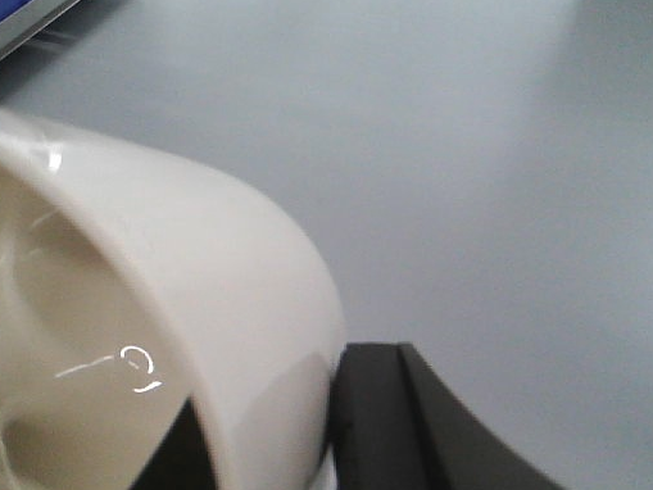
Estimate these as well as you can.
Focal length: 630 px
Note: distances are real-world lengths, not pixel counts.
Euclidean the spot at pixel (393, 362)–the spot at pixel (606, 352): 1.3 meters
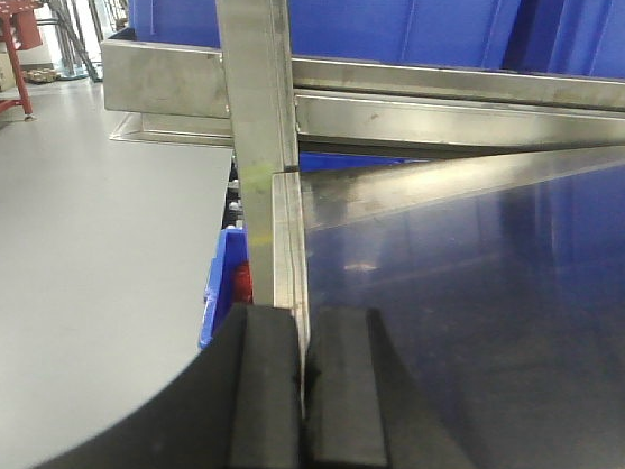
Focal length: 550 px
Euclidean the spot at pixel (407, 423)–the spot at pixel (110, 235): 2.0 meters
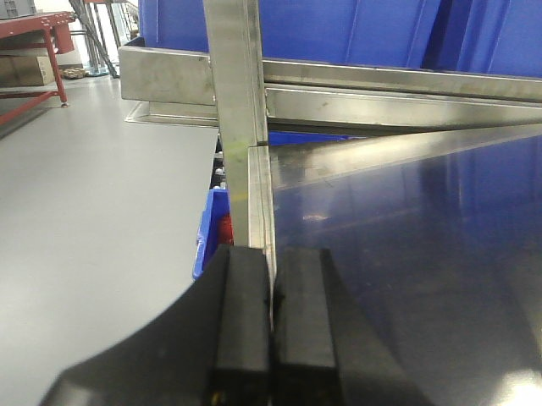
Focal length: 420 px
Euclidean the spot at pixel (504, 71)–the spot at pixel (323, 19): 0.3 meters
